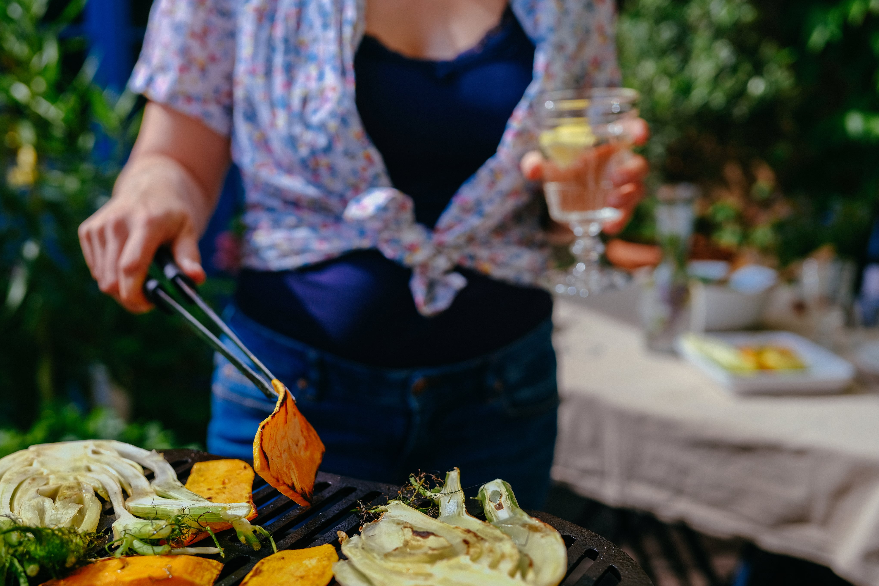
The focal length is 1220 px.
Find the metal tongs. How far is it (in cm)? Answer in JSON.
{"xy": [198, 327], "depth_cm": 91.5}
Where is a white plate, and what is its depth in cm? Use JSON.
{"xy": [784, 381], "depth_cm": 153.8}
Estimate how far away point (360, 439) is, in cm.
110.2
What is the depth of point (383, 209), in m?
1.078
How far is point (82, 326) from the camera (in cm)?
216.0
